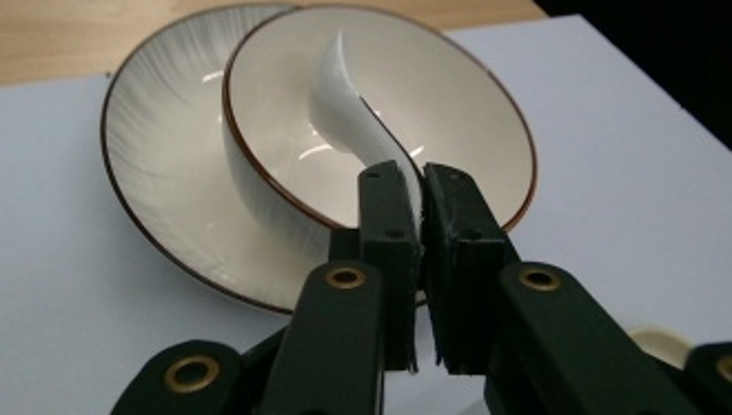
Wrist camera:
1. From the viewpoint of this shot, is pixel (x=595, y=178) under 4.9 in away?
No.
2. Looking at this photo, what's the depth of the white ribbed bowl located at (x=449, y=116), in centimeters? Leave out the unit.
20.3
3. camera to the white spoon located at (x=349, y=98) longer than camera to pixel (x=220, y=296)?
No.
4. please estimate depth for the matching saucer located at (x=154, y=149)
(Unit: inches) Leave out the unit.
8.0
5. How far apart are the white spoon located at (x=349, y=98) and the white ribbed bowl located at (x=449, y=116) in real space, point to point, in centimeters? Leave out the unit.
6.0
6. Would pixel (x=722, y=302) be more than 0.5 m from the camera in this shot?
No.
